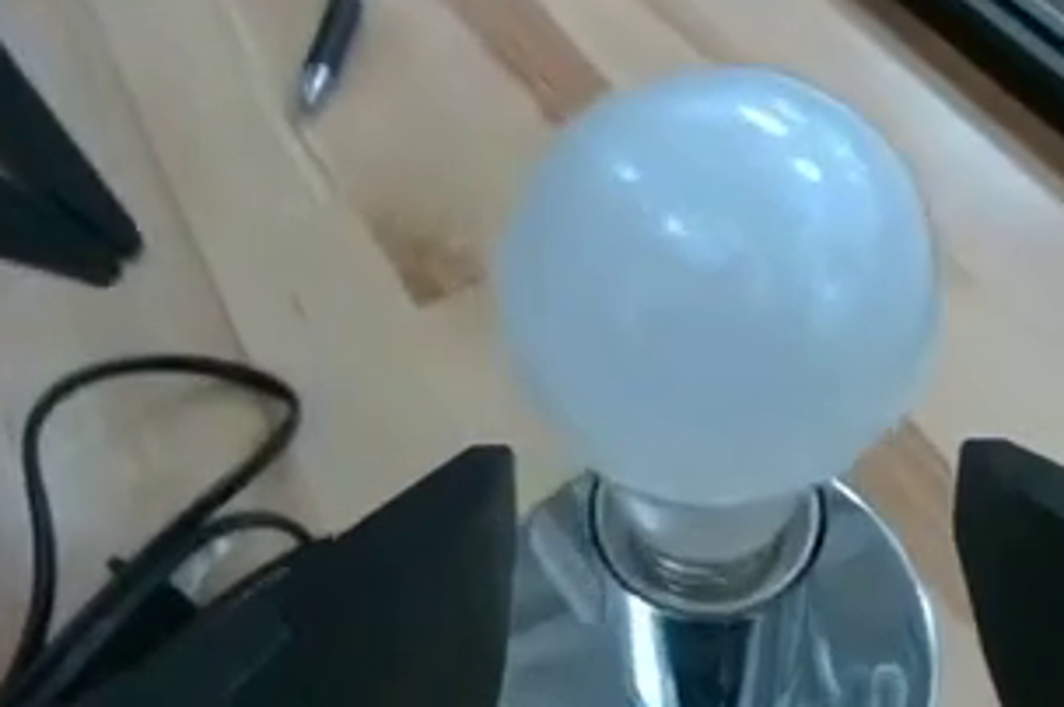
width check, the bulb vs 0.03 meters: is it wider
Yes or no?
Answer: yes
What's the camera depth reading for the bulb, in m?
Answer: 0.128 meters
